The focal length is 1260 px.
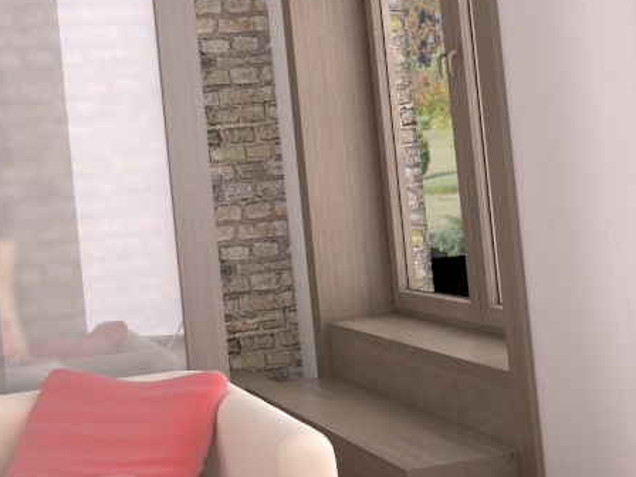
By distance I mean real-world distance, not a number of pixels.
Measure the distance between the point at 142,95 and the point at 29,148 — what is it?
1.00ft

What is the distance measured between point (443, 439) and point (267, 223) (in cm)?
205

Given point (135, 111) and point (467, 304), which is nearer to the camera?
point (135, 111)

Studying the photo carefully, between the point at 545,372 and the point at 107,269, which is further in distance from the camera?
the point at 545,372

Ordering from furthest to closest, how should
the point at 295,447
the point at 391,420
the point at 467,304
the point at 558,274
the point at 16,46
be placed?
the point at 467,304 > the point at 391,420 > the point at 558,274 > the point at 16,46 > the point at 295,447

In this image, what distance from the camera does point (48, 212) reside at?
297 cm

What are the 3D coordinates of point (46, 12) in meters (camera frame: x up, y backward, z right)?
(0.54, -2.96, -0.65)

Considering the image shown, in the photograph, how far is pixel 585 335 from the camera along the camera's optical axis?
3.61 metres

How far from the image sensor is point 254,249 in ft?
20.0

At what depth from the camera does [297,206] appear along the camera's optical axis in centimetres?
597

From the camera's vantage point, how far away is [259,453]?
2215 mm

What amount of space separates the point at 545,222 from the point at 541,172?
0.15m

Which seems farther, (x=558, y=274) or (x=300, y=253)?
(x=300, y=253)

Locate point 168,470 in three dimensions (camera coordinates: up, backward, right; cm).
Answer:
(-44, -241, -28)

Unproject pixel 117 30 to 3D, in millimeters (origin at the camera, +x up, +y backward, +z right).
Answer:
(505, -3013, -488)

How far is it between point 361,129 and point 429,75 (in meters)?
0.66

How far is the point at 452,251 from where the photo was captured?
5191mm

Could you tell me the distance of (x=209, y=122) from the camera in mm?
5991

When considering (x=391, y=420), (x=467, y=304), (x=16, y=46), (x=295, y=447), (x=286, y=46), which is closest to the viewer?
(x=295, y=447)

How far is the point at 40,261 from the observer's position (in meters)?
2.97

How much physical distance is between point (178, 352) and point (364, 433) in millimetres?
1541

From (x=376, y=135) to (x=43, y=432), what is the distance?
3.42 m

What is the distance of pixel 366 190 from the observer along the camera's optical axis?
5.79 metres
